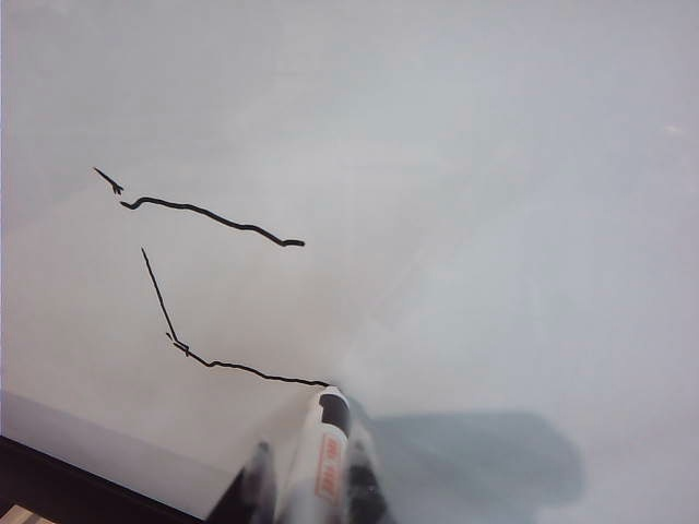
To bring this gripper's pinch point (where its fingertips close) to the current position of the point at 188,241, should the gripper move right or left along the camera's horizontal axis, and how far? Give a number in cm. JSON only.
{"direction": "left", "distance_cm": 5.5}

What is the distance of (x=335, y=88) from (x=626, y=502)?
0.546 ft

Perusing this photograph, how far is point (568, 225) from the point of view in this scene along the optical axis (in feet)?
0.42

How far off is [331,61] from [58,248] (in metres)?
0.17

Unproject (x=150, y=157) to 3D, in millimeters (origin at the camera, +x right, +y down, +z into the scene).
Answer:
(-73, -36, 176)

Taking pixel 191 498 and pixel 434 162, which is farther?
pixel 191 498

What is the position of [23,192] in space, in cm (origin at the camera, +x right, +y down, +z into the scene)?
(-14.6, -3.0, 21.9)

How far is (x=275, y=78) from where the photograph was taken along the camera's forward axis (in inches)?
5.54

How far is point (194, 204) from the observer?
0.589 feet

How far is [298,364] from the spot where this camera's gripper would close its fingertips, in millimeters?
108

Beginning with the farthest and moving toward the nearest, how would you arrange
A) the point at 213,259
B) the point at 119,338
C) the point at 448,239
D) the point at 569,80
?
the point at 119,338
the point at 213,259
the point at 448,239
the point at 569,80

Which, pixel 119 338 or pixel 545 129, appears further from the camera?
pixel 119 338

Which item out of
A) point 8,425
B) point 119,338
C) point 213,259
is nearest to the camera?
point 213,259

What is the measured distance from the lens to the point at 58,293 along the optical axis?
0.25 metres

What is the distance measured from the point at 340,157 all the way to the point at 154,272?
0.11 m

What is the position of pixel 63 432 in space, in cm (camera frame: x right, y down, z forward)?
(-20.2, 12.0, 34.6)

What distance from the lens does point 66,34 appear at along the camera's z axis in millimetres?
163

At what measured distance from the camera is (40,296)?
0.854 feet

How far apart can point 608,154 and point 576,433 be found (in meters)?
0.10

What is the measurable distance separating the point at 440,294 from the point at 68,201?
16.0cm

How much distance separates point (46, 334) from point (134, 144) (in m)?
0.16

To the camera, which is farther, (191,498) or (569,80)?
(191,498)

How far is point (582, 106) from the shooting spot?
0.11m

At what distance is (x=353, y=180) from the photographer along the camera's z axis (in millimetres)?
148

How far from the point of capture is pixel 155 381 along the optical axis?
0.843 feet

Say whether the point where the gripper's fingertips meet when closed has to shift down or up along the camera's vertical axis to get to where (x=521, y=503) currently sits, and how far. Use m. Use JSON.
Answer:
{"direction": "down", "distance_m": 0.056}

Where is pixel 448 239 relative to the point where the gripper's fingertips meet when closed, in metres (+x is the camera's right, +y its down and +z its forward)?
(0.036, -0.043, 0.049)
